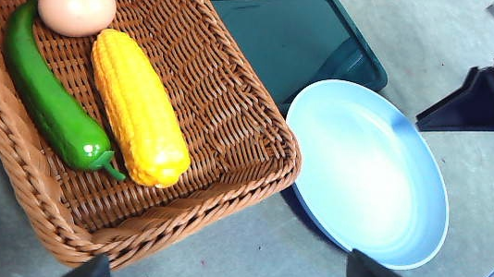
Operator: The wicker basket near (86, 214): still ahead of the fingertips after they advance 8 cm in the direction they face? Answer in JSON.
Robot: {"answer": true}
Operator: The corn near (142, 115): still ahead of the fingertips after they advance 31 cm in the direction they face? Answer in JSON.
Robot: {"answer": false}
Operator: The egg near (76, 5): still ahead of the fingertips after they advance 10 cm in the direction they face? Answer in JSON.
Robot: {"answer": true}
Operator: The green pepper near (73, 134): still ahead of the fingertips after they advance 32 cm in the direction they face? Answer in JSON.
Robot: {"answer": false}
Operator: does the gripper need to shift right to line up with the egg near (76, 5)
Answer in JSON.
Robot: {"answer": false}
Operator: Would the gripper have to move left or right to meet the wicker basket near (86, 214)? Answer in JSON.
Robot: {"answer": "left"}
